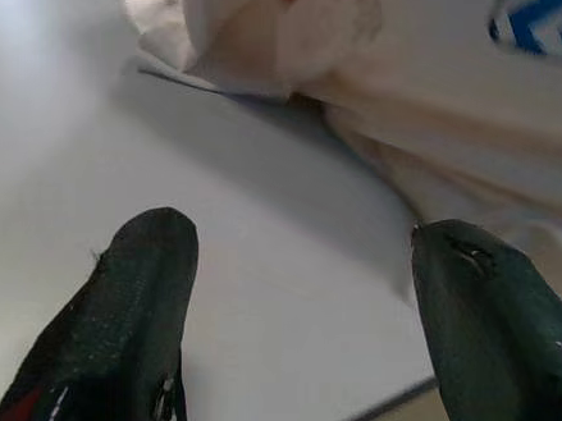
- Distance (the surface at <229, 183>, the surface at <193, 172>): 22mm.
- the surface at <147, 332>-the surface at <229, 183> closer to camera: The surface at <147, 332>.
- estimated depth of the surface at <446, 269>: 81mm.
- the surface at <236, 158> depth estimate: 279mm.
